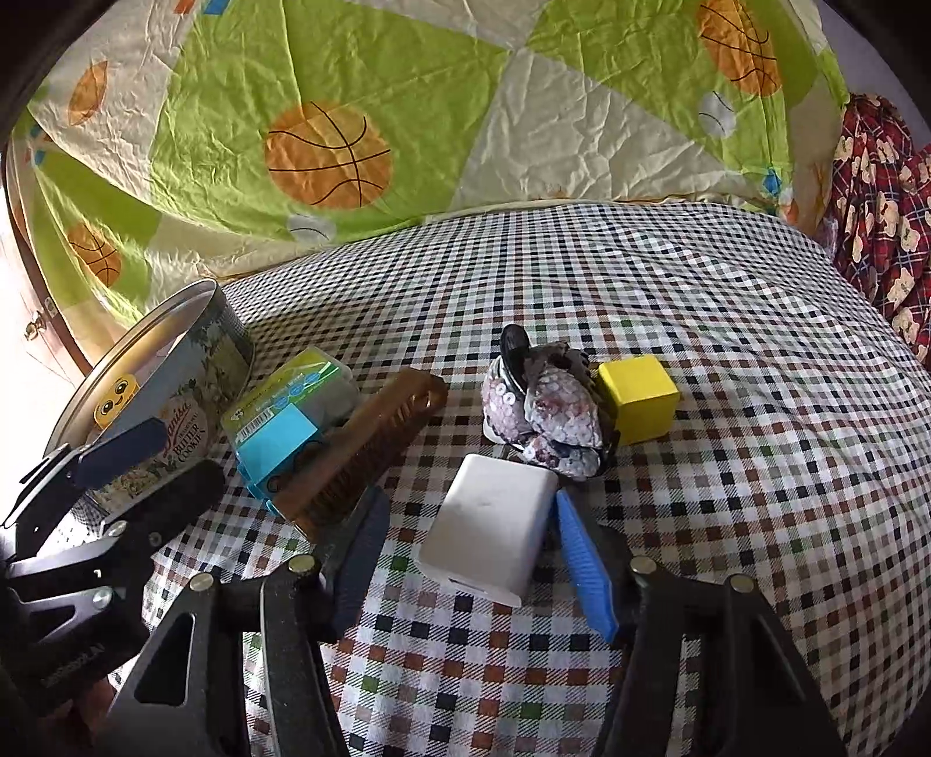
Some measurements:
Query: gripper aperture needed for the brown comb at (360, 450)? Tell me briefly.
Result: Width-wise, the brown comb at (360, 450) comes in at 2.7 cm.
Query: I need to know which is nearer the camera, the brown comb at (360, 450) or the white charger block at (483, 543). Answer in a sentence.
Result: The nearer to the camera, of the brown comb at (360, 450) and the white charger block at (483, 543), is the white charger block.
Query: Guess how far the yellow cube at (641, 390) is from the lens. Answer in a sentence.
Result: In this image, the depth of the yellow cube at (641, 390) is roughly 13.1 cm.
